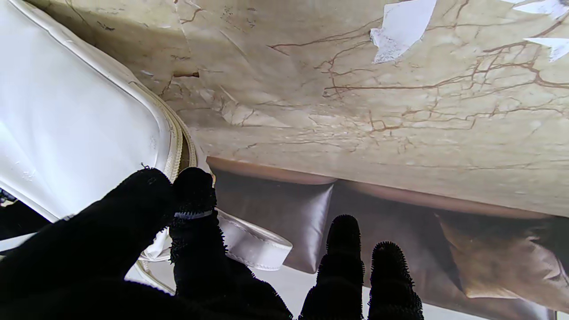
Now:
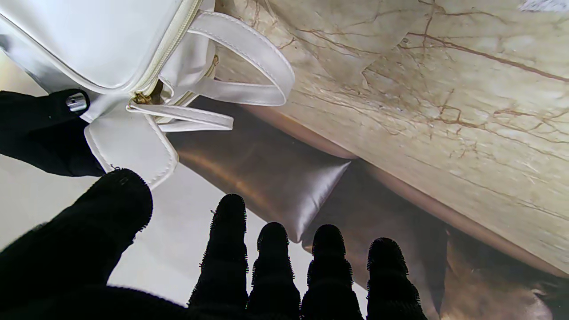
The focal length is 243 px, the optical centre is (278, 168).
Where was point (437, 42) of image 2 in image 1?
[343, 88]
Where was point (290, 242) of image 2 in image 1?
[307, 274]
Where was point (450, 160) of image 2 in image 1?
[400, 155]
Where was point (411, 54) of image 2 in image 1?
[333, 99]
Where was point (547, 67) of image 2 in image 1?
[408, 84]
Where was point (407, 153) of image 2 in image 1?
[370, 161]
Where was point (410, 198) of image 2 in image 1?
[393, 198]
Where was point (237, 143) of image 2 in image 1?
[230, 203]
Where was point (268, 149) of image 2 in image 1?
[260, 199]
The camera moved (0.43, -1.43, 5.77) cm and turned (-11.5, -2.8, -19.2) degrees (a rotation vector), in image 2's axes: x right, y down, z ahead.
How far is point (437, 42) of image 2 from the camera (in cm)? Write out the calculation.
Match in image 1: (343, 88)
Lens distortion: small
With the camera's turn undone = (343, 88) rotated by (11.5, 2.8, 19.2) degrees = (395, 60)
Disparity in x = 395 - 437 = -42 px
Pixels from centre = 395 - 278 = 117 px
Depth = (focal length * move right - pixels from centre * move ahead) / disparity = (243 * 0.43 - 117 * 5.77) / (-42) = (104.49 - 675.09) / (-42) = -570.6 / (-42) = 13.6 cm
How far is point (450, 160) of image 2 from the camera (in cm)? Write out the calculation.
Match in image 1: (400, 155)
Lens distortion: small
With the camera's turn undone = (400, 155) rotated by (11.5, 2.8, 19.2) degrees = (423, 150)
Disparity in x = 423 - 450 = -27 px
Pixels from centre = 423 - 278 = 145 px
Depth = (focal length * move right - pixels from centre * move ahead) / disparity = (243 * 0.43 - 145 * 5.77) / (-27) = (104.49 - 836.65) / (-27) = -732.16 / (-27) = 27.1 cm
